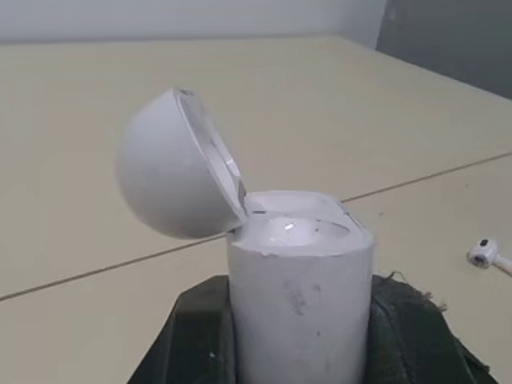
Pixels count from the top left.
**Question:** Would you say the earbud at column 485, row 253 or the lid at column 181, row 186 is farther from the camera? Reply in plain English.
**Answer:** The earbud, I'd say.

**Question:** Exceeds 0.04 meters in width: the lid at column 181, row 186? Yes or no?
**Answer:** no

